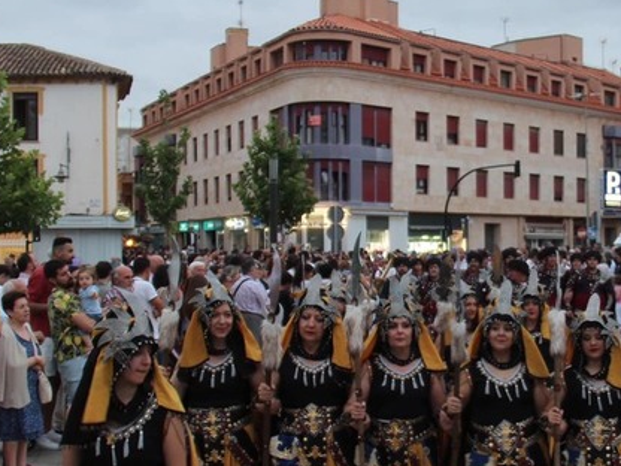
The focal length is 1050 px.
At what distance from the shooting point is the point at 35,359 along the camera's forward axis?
32.6ft

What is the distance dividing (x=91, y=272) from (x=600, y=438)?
7.57 m

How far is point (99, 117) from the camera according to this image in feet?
148

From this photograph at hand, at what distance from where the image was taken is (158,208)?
58703mm

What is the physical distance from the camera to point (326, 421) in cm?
651

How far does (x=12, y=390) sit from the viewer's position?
32.2 ft

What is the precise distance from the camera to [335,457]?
6.49 meters

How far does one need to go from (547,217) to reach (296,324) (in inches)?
2128

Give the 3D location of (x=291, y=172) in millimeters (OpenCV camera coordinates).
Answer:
(-734, -2496, 44292)

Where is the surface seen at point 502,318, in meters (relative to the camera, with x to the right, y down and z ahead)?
(1.19, 0.53, 6.46)

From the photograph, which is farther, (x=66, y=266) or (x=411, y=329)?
(x=66, y=266)

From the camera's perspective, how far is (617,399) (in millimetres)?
6240

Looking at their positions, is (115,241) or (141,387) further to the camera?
(115,241)

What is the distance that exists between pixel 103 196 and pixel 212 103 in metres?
16.7

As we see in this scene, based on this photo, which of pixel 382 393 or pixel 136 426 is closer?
pixel 136 426

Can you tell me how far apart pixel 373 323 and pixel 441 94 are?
47693mm

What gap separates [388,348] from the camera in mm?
6626

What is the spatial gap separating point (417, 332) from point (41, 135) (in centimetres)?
4063

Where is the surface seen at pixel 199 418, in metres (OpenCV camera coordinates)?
(-0.69, 1.16, 6.60)

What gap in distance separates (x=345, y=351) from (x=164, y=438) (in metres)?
2.12

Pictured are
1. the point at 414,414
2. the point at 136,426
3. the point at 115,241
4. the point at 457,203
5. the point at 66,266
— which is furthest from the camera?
the point at 457,203

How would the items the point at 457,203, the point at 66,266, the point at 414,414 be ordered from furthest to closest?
1. the point at 457,203
2. the point at 66,266
3. the point at 414,414

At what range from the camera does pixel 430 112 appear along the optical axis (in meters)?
53.1
